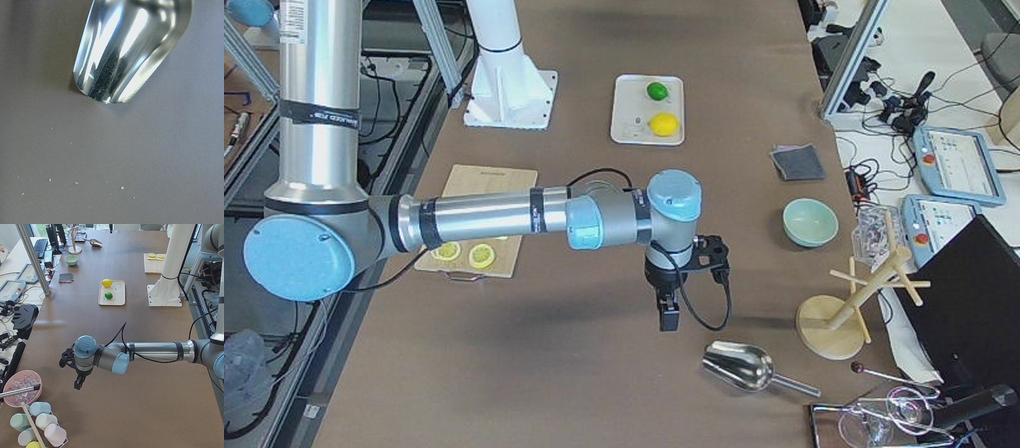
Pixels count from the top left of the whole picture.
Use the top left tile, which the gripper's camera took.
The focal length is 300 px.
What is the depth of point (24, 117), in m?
0.321
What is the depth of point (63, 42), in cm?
32.5
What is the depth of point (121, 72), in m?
0.311
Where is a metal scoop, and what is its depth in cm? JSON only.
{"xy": [133, 34], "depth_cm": 30.7}
